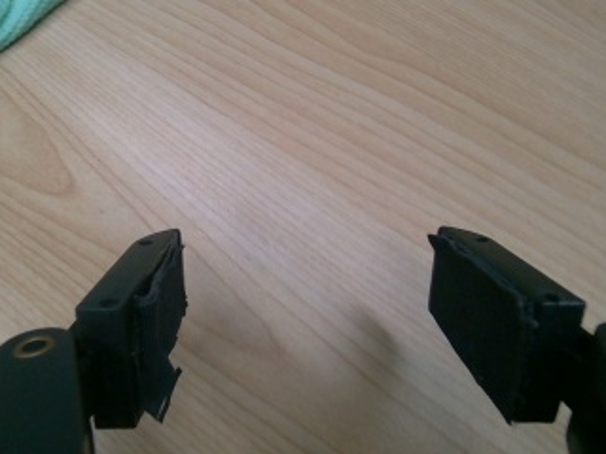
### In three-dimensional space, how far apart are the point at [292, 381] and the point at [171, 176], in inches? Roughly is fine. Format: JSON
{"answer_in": 3}

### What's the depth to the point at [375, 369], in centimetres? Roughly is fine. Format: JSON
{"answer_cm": 12}

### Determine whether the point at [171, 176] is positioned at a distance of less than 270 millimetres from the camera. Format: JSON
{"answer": true}

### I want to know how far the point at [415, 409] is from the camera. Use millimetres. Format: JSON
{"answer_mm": 120}

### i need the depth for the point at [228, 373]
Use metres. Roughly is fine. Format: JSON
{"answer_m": 0.11}

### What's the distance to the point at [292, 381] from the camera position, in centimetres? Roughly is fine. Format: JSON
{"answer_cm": 12}

